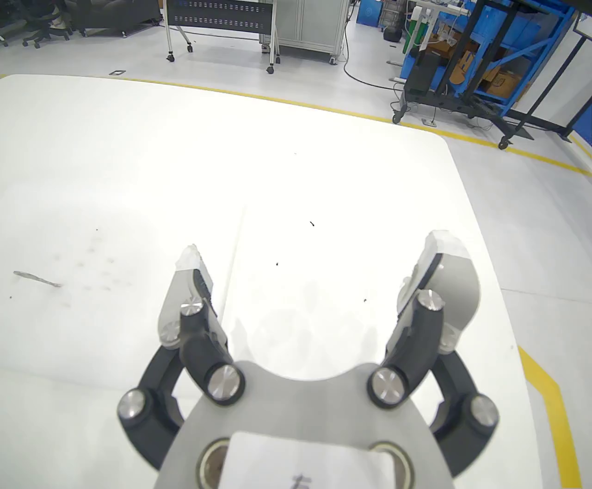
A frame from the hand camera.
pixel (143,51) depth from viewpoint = 263cm.
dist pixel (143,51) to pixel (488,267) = 408cm.
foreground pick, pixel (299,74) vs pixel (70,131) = Pixel (70,131).
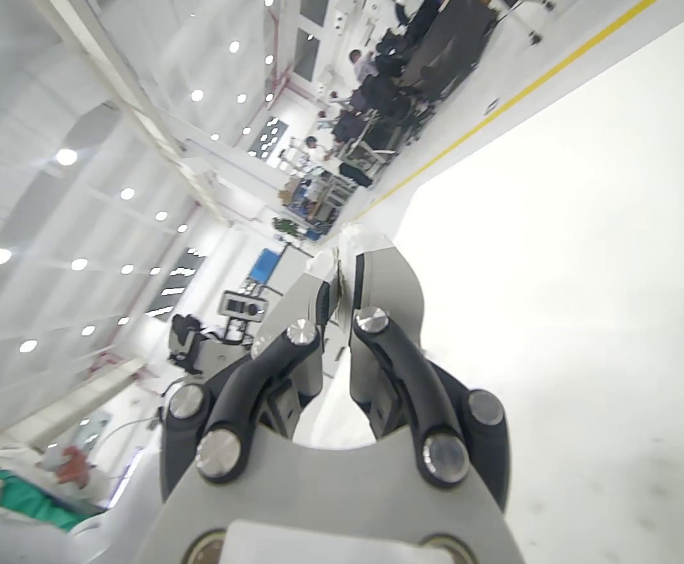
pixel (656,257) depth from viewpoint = 21cm.
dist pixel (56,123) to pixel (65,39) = 88cm.
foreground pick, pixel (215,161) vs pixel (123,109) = Pixel (123,109).
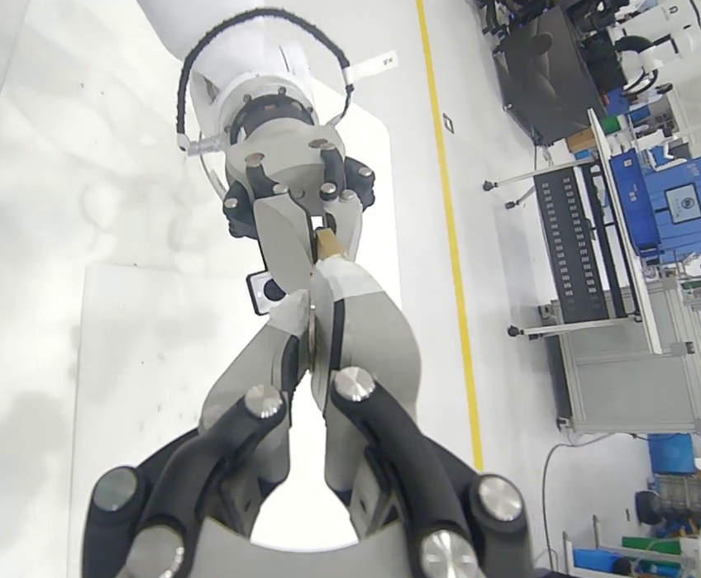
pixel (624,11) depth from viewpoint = 378cm.
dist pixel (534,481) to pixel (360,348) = 303cm.
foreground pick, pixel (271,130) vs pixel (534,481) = Pixel (271,130).
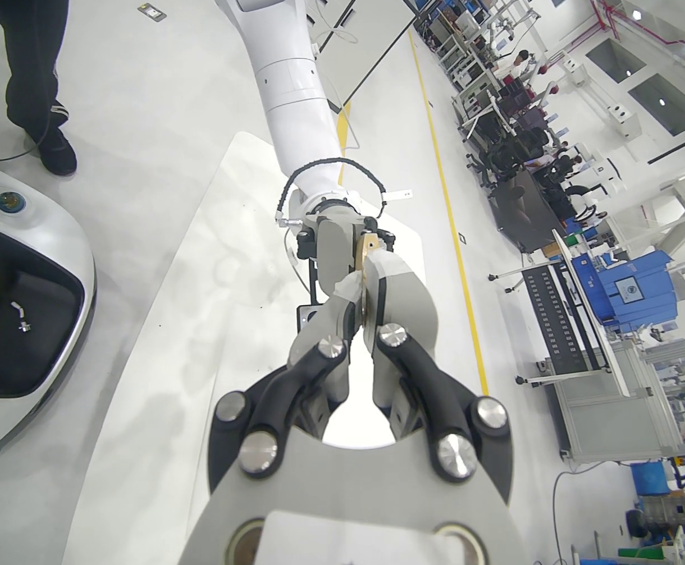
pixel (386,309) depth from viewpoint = 10cm.
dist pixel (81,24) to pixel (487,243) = 423cm.
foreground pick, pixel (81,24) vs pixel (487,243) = Pixel (81,24).
